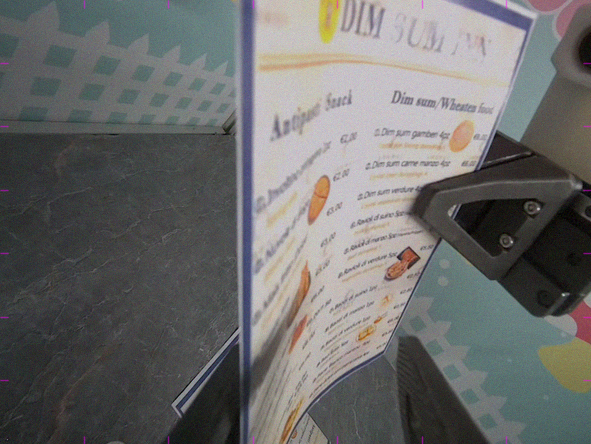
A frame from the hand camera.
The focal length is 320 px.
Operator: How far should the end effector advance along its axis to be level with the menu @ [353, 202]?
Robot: 4.5 centimeters
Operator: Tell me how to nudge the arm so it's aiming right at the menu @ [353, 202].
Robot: right: 1.3 centimeters, up: 2.6 centimeters
